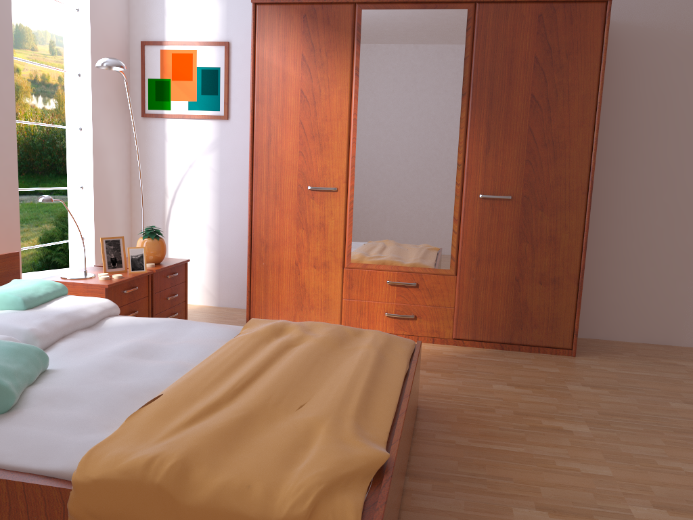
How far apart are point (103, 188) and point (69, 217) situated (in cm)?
29

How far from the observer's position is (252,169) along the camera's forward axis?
12.2 feet

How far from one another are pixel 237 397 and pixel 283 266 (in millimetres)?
1981

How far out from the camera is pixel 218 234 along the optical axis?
4.29 meters

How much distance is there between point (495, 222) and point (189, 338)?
1.89 meters

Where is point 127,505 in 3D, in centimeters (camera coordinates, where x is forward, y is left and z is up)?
(133, 49, -54)

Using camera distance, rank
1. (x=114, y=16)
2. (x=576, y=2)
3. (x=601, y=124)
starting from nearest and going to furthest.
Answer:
1. (x=576, y=2)
2. (x=601, y=124)
3. (x=114, y=16)

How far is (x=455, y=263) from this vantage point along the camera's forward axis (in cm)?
356

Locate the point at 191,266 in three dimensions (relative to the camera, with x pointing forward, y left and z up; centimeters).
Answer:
(436, 113, -5)

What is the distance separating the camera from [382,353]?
2.33 meters

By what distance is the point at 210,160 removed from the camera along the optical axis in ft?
13.9

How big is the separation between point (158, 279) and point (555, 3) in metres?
2.68

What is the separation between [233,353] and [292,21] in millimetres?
2207

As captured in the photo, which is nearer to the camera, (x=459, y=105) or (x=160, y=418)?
(x=160, y=418)

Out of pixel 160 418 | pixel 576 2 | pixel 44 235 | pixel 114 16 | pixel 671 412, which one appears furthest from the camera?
pixel 44 235

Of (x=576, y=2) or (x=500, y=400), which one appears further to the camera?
(x=576, y=2)

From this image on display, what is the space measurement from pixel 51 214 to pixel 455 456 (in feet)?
15.8

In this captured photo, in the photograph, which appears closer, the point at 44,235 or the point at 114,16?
the point at 114,16

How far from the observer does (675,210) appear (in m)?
3.72

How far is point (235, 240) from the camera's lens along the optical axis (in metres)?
4.27

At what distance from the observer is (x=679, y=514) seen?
1.88 m

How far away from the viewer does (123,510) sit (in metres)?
1.33

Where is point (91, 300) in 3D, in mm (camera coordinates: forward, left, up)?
(2705, 1151, -181)
